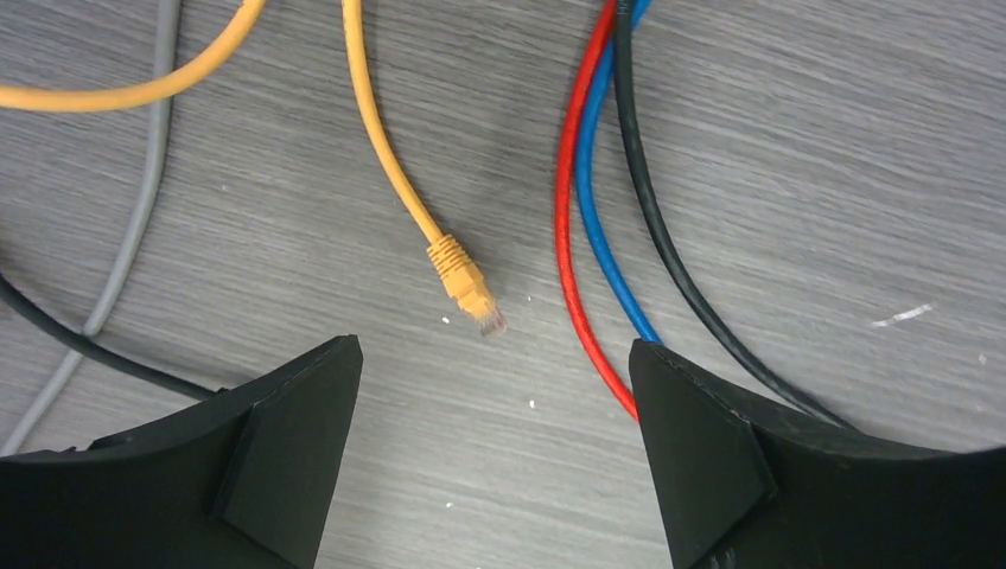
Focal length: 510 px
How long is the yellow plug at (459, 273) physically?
About 4 centimetres

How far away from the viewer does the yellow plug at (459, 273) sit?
About 20 centimetres

